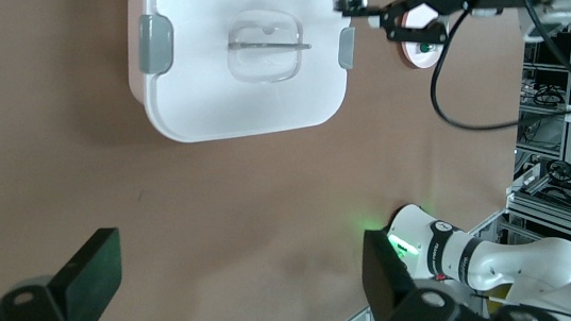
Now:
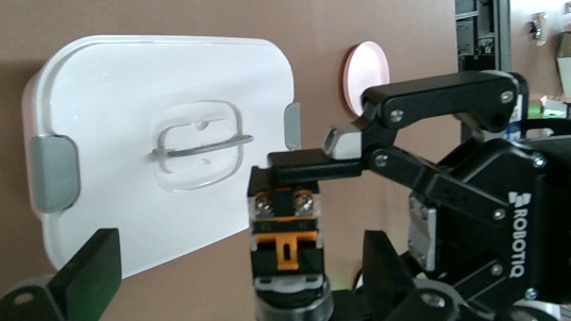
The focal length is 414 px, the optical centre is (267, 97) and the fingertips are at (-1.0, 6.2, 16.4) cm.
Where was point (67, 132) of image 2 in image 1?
[167, 14]
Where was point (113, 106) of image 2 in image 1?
[201, 0]
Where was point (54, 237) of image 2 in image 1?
[153, 95]
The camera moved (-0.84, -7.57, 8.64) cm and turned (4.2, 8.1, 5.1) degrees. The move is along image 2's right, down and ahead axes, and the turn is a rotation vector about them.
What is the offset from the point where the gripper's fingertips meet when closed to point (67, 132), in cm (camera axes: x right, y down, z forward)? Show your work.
Match in image 1: (167, 14)
Lens distortion: small
Corrected for the turn = (167, 14) rotated by (-4.2, -8.1, -5.1) degrees = (98, 54)
Parallax in y = 54 − 132 = -78 px
Pixels from centre = 54 − 97 = -43 px
Depth = (focal length × move down − pixels from centre × move ahead) / parallax = (414 × (-7.57) − (-43) × 8.64) / (-78) = (-3133.98 − (-371.52)) / (-78) = -2762.46 / (-78) = 35.4 cm
Right of the camera = (x − centre x) × depth / focal length = (67 − 267) × 35.4 / 414 = -17.1 cm
Down from the camera = (y − centre y) × depth / focal length = (132 − 97) × 35.4 / 414 = 3.0 cm
Offset = (right, down, depth) − fingertips = (-17.1, 3.0, 35.4) − (-1.0, 6.2, 16.4) = (-16.1, -3.2, 19.0) cm
Between the fingers? no
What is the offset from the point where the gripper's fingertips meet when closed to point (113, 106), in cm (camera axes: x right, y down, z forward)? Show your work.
Match in image 1: (201, 0)
Lens distortion: small
Corrected for the turn = (201, 0) rotated by (-4.2, -8.1, -5.1) degrees = (133, 38)
Parallax in y = 38 − 106 = -68 px
Pixels from centre = 38 − 97 = -59 px
Depth = (focal length × move down − pixels from centre × move ahead) / parallax = (414 × (-7.57) − (-59) × 8.64) / (-68) = (-3133.98 − (-509.76)) / (-68) = -2624.22 / (-68) = 38.6 cm
Right of the camera = (x − centre x) × depth / focal length = (113 − 267) × 38.6 / 414 = -14.4 cm
Down from the camera = (y − centre y) × depth / focal length = (106 − 97) × 38.6 / 414 = 0.8 cm
Offset = (right, down, depth) − fingertips = (-14.4, 0.8, 38.6) − (-1.0, 6.2, 16.4) = (-13.4, -5.4, 22.2) cm
Between the fingers? no
